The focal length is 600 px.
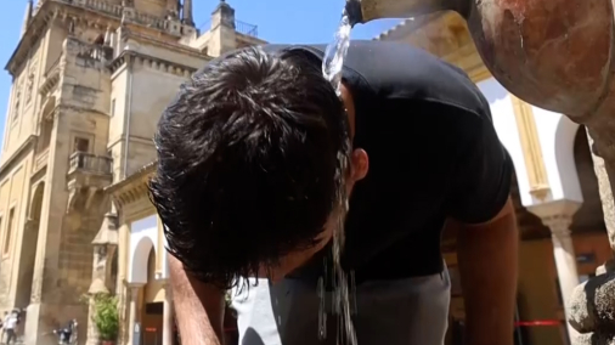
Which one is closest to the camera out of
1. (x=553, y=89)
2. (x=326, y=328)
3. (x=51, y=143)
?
(x=553, y=89)

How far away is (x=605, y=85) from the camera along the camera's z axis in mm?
1302

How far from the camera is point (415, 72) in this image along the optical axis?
1545 millimetres

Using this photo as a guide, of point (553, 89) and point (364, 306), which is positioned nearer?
point (553, 89)

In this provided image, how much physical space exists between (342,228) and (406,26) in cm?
715

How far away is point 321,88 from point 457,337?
11.1 m

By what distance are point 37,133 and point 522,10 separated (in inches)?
1063

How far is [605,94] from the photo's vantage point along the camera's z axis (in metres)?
1.32

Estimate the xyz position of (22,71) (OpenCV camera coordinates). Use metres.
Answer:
(-14.95, -5.27, 29.30)

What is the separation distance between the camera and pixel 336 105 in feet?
3.90

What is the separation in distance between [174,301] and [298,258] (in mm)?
531

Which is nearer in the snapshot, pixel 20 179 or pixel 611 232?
pixel 611 232

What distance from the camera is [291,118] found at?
3.53ft

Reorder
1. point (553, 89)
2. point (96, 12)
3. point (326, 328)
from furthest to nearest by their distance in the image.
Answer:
point (96, 12) > point (326, 328) > point (553, 89)

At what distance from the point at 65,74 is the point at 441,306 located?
77.0 ft

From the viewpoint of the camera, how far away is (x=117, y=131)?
22436 mm

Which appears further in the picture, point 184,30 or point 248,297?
point 184,30

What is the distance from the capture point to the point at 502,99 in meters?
8.32

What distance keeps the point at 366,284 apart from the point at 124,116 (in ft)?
70.3

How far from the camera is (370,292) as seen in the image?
78.0 inches

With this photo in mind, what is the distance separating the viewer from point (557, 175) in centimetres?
788

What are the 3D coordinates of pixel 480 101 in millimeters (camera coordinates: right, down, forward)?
(458, -197, 1709)

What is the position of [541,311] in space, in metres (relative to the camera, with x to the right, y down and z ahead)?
(4.29, 2.56, 12.48)
